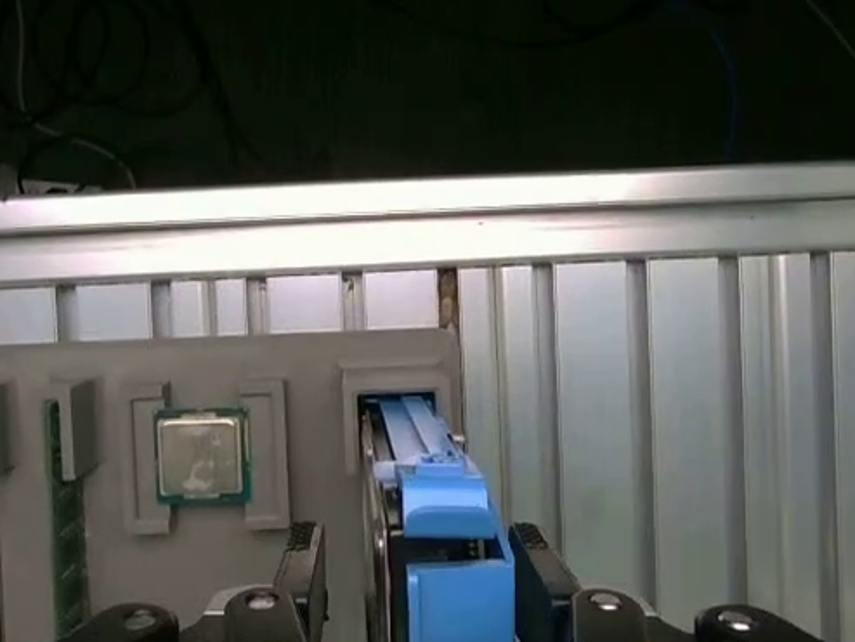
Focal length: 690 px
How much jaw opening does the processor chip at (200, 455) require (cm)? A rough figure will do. I'd put it at 4 centimeters.
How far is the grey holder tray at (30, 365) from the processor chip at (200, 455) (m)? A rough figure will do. Roughly 0.08 meters.
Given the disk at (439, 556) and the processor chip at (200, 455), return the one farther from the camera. The processor chip is deeper.
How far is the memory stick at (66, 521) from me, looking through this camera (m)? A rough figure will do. Somewhere near 0.26 meters.
